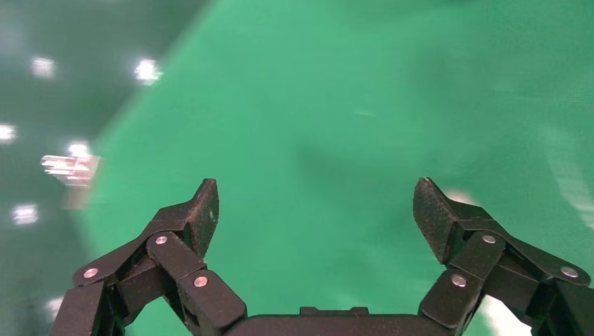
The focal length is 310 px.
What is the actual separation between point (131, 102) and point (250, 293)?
228 mm

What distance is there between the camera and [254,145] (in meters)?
0.26

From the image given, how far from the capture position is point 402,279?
0.22 metres

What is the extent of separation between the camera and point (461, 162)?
0.688 feet

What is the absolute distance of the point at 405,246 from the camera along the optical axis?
22.1 centimetres

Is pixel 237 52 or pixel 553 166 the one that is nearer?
pixel 553 166

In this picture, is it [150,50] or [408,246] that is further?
[150,50]

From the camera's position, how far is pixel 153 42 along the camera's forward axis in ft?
1.02

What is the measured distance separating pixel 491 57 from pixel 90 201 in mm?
398

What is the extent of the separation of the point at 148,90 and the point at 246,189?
15.1cm

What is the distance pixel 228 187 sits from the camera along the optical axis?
271 millimetres

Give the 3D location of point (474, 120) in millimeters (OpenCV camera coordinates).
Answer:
(121, -36, 208)

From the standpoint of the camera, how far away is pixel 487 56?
0.676ft

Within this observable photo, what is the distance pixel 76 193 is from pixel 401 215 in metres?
0.35

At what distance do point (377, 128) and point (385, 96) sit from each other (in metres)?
0.03

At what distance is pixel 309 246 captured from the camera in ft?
0.80

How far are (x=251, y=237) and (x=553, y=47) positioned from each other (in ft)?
0.84

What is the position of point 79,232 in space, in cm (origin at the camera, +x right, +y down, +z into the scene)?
(-24.5, 6.9, 34.0)

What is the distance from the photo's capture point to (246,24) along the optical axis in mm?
270

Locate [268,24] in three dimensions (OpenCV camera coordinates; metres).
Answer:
(-0.025, -0.128, 0.262)
